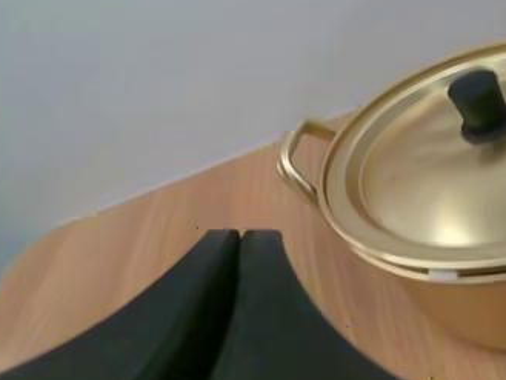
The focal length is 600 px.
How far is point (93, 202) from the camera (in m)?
0.551
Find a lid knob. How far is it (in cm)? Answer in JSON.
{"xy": [476, 97], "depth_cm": 25.3}
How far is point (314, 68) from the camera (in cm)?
49.5
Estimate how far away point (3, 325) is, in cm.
45.4
